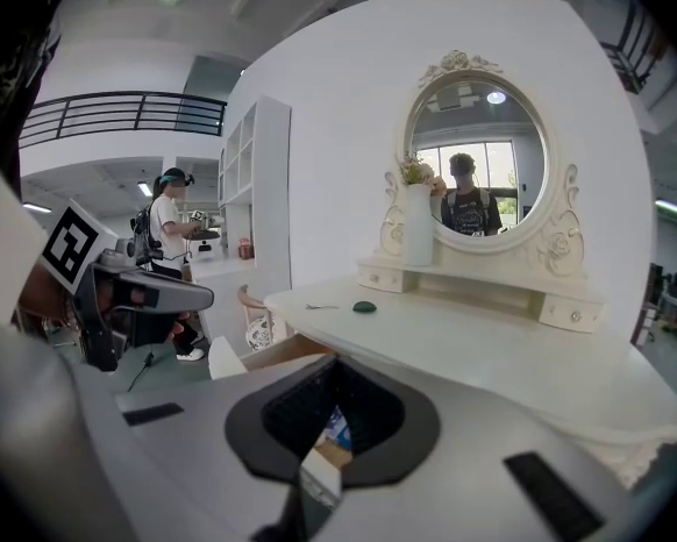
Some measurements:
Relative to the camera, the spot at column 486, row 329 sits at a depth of 28.8 cm.
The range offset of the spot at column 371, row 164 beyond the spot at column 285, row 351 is 26.9 cm.
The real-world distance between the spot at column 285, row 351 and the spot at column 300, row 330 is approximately 7.8 cm.
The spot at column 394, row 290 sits 53.4 cm from the camera.
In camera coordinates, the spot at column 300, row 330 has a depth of 36.4 cm.
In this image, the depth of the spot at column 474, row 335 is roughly 27.7 cm.
